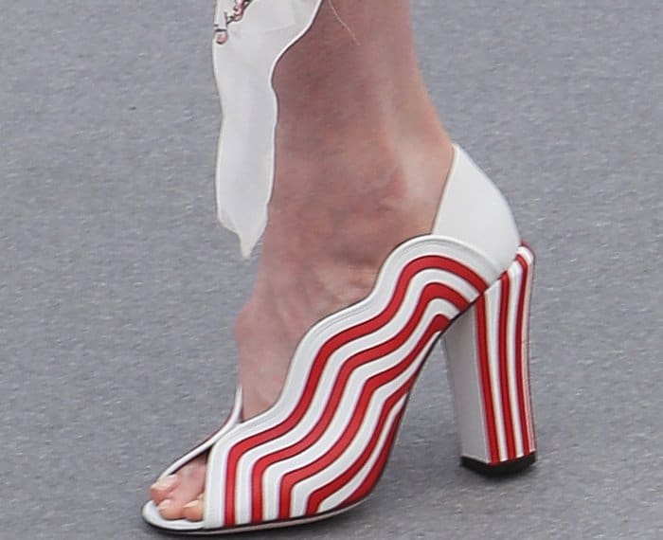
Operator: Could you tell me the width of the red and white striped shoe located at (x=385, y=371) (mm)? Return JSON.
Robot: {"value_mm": 100}
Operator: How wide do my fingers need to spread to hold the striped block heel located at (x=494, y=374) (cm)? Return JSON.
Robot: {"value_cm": 3.8}
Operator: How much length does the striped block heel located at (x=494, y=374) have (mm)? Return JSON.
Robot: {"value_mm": 110}
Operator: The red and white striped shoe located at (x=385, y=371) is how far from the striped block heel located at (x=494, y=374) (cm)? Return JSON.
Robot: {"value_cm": 5.9}
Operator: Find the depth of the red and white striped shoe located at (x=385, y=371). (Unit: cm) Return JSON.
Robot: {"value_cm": 115.0}
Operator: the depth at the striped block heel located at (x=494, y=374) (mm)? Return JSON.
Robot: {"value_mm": 1176}
